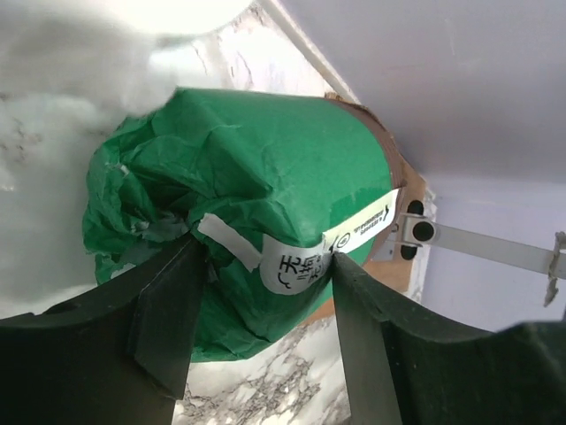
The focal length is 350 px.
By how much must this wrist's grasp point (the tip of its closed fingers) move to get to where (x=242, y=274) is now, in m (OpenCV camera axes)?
(-0.008, 0.001, -0.032)

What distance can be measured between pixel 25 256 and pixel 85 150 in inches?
2.02

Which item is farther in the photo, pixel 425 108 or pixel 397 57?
pixel 425 108

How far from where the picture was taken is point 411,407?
0.062m

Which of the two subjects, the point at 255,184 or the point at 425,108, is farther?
the point at 425,108

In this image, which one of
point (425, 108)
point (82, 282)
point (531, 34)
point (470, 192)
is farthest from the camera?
point (470, 192)

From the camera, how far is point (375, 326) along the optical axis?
0.251 ft

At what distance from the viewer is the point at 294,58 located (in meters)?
0.280

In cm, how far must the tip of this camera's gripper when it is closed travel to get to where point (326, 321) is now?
28.7

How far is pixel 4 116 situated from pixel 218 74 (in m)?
0.119

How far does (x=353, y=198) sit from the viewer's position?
13.6 centimetres

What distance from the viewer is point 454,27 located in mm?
257

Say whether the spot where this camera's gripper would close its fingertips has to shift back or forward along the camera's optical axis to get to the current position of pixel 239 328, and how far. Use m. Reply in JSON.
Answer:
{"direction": "back", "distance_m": 0.024}

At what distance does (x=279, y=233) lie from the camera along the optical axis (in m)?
0.107

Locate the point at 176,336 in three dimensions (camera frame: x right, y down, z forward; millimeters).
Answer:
(-31, 35, 100)

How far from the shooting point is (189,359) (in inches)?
4.43

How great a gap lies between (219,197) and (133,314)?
0.050m

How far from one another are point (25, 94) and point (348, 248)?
14.1 centimetres

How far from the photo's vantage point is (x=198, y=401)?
0.243 metres

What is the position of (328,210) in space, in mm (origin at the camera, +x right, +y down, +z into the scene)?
(15, -2, 123)

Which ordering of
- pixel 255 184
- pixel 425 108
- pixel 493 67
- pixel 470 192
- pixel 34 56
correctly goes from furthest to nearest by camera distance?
1. pixel 470 192
2. pixel 425 108
3. pixel 493 67
4. pixel 34 56
5. pixel 255 184

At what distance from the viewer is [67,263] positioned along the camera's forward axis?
0.510 ft

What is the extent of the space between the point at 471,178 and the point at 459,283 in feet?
1.084

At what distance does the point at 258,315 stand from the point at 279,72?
0.674 feet

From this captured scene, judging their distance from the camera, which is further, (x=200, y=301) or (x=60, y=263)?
(x=60, y=263)

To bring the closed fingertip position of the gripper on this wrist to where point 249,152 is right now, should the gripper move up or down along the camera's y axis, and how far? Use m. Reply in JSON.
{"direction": "up", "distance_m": 0.039}

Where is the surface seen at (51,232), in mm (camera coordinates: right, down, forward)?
(-101, 7, 148)
